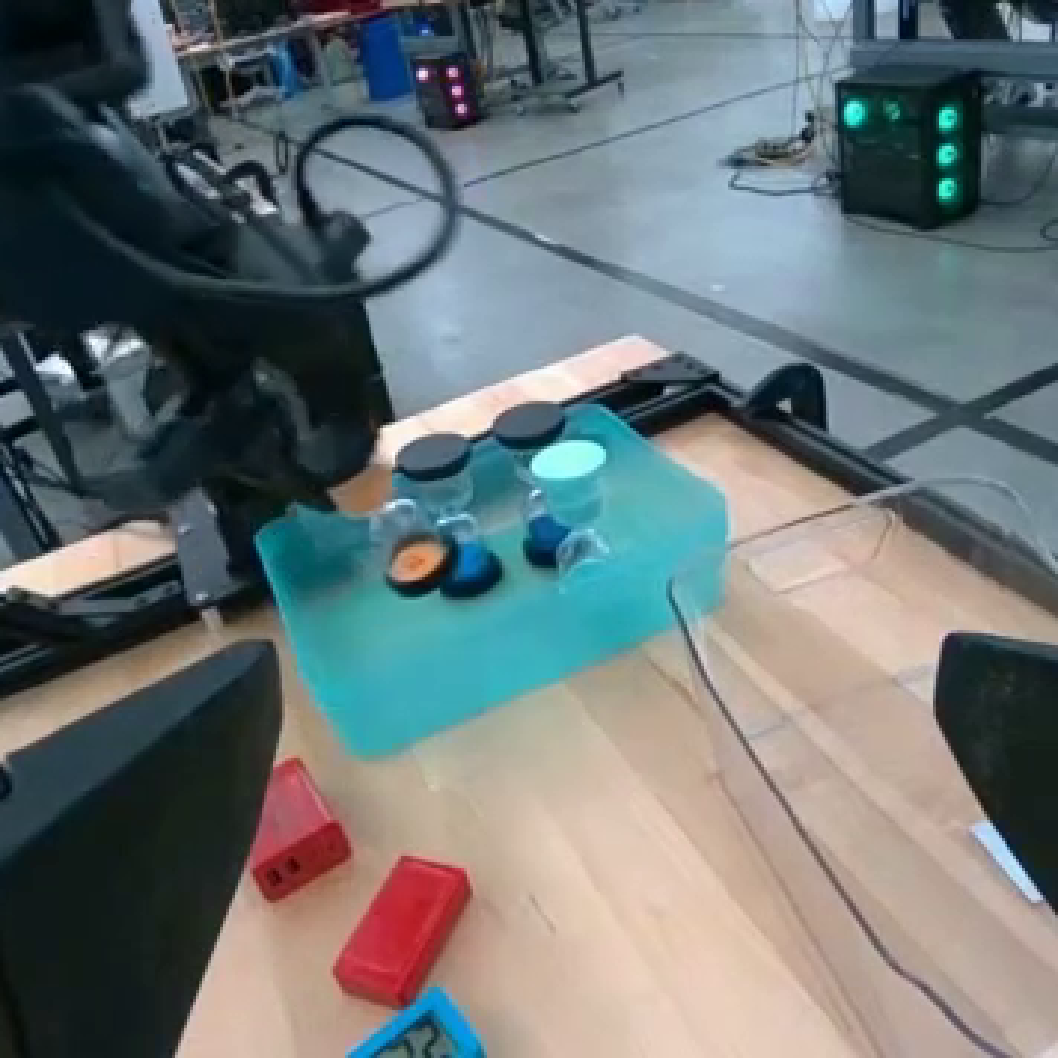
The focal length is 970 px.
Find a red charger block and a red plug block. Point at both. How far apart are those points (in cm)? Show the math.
Red charger block: pixel (405, 925), depth ~ 41.4 cm
Red plug block: pixel (301, 848), depth ~ 45.5 cm
Offset across the image ~ 5.8 cm
Depth offset = 45.5 - 41.4 = 4.1 cm
Total distance = sqrt(offset across the image**2 + depth offset**2) = sqrt(5.8**2 + 4.1**2) = 7.1 cm
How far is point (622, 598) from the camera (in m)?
0.542
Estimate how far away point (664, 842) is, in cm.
44.2
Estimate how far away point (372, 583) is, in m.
0.670
